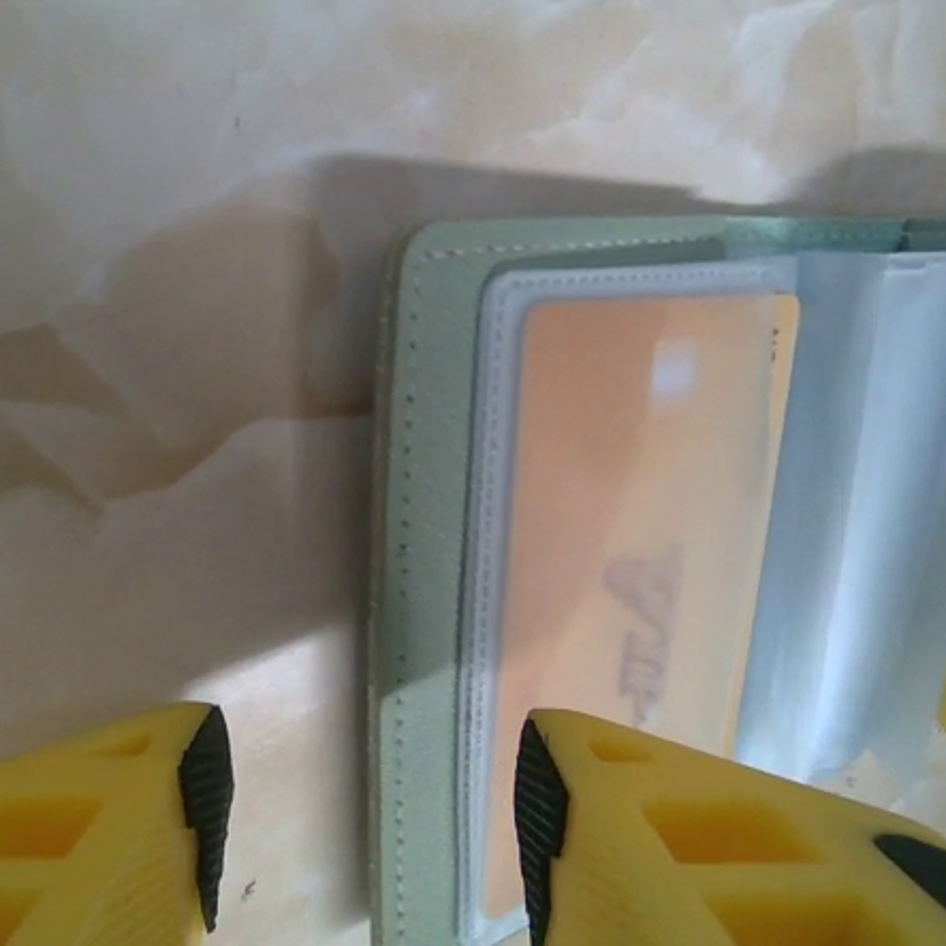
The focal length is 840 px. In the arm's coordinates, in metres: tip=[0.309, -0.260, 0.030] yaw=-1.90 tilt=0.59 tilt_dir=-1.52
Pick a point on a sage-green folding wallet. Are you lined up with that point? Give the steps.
Sage-green folding wallet: pixel (695, 455)
Where the gripper would land: (306, 682)
Offset right in the picture ≈ 0.061 m
Offset up in the picture ≈ 0.024 m
Picture right, in the arm's axes = (cos(yaw), sin(yaw)) = (cos(-1.90), sin(-1.90)) = (-0.323, -0.946)
Picture up, in the arm's axes = (-sin(yaw), cos(yaw)) = (0.946, -0.323)
Move = offset right × picture right + offset up × picture up = 0.061 × (-0.323, -0.946) + 0.024 × (0.946, -0.323) = (0.003, -0.065) m
New position = tip + move = (0.309, -0.260) + (0.003, -0.065) = (0.312, -0.325) m
Distance to move = √(0.003² + (-0.065)²) = 0.065 m
Lined up (within 0.02 m)? 0.065 ≥ 0.02, so no
